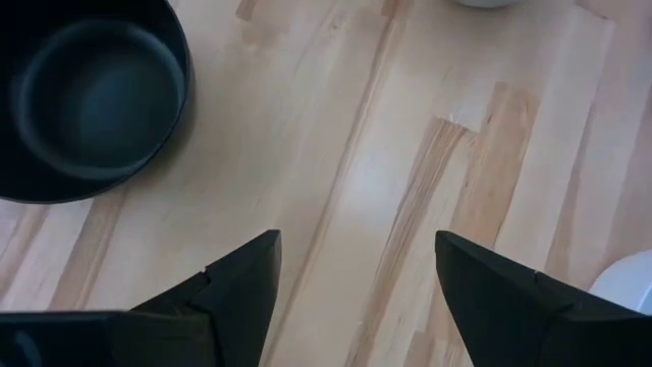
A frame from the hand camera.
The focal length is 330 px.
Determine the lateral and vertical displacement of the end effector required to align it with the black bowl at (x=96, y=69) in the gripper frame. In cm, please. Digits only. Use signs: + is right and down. [-20.2, -5.5]
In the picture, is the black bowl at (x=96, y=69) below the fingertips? no
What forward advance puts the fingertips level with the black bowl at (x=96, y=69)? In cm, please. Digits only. 18.8
